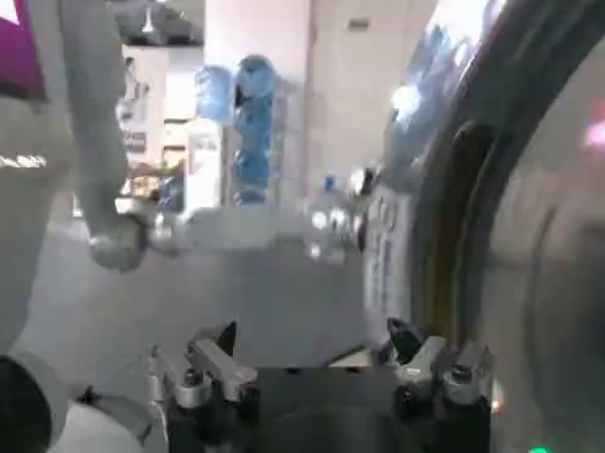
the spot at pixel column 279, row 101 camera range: 3.0 meters
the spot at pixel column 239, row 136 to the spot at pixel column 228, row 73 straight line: 0.5 meters
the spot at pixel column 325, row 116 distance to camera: 3.0 meters
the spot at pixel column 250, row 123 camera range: 2.8 meters
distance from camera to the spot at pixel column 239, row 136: 2.8 meters
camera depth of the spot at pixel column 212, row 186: 2.9 meters
